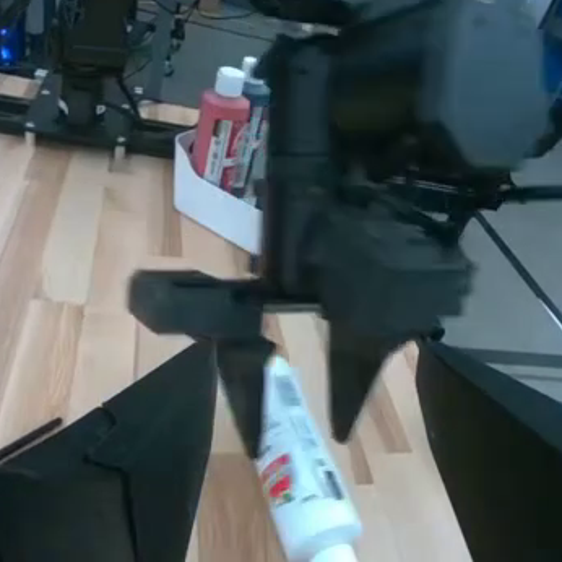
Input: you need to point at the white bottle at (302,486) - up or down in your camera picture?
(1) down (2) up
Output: 1
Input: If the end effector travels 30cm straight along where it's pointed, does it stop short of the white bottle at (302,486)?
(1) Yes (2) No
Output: 2
